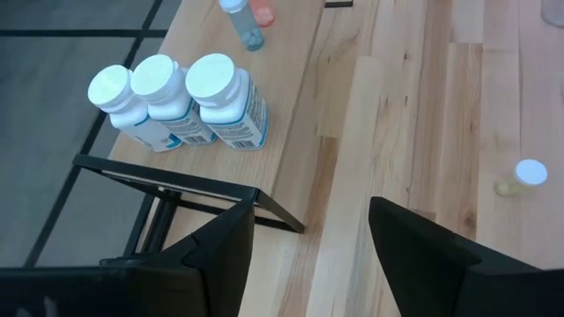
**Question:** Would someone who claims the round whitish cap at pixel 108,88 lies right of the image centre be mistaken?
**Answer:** Yes.

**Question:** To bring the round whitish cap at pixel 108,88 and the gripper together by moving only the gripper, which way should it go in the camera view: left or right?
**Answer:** Left.

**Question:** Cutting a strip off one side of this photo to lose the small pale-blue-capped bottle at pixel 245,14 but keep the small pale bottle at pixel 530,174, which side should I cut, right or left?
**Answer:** Left.

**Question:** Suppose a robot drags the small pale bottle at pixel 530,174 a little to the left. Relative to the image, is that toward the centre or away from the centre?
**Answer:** Toward the centre.

